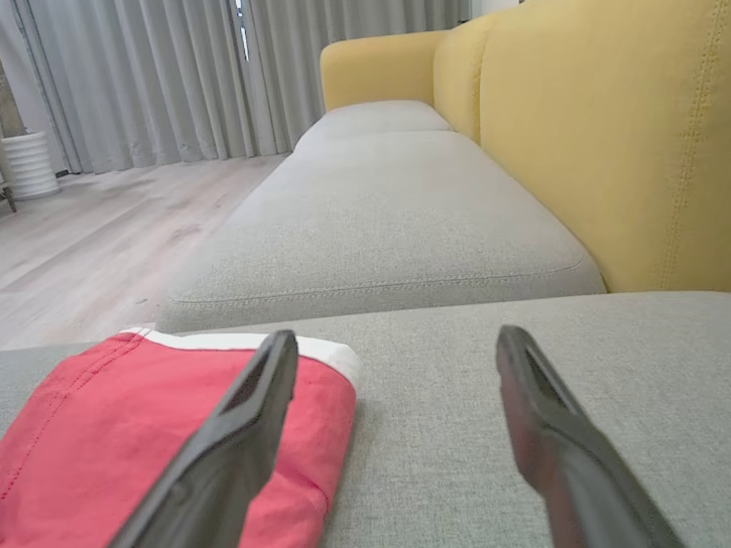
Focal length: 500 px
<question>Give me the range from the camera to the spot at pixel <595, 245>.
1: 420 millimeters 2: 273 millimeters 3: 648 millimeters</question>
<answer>3</answer>
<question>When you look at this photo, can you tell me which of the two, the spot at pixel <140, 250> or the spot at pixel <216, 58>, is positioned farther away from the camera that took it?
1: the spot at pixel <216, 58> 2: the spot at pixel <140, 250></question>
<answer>1</answer>
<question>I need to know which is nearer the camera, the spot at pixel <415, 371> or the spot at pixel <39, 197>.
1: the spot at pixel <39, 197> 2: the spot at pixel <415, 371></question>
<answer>2</answer>
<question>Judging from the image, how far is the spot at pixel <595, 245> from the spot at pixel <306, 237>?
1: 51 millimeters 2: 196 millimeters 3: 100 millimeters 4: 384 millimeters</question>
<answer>4</answer>
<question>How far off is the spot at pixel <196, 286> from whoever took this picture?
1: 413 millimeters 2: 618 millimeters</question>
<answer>2</answer>
